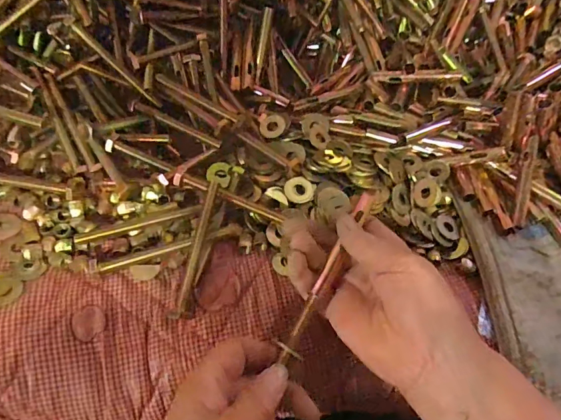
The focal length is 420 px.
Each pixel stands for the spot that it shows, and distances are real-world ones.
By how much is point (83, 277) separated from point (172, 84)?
195 millimetres

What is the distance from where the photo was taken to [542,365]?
12.05 inches

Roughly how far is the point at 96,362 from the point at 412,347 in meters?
0.212

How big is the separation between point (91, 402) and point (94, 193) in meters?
0.165

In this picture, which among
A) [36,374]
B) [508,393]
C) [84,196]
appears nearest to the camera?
[508,393]

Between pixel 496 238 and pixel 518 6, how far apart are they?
31.2 cm

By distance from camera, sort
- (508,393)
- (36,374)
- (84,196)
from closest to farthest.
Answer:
(508,393) → (36,374) → (84,196)

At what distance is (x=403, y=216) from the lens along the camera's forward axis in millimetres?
346

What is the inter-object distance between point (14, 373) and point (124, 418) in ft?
0.257

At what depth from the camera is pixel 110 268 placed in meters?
0.312

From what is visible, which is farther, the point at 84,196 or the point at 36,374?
the point at 84,196

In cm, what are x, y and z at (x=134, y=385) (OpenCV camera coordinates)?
(-10.2, 12.2, 29.3)

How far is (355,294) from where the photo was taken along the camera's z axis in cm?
28.4

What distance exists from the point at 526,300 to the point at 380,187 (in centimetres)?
14.0

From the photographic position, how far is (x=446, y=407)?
9.11 inches

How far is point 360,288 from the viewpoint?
0.286 meters

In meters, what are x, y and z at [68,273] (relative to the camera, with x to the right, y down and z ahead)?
(-0.160, 0.048, 0.317)

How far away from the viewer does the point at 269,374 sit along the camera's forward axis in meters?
0.254

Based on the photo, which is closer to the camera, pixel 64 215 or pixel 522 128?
pixel 64 215

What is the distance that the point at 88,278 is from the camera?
1.039 ft

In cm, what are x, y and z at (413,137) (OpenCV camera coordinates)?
(12.3, -6.7, 39.0)

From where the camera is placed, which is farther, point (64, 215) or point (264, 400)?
point (64, 215)

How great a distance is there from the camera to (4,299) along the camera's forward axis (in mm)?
298
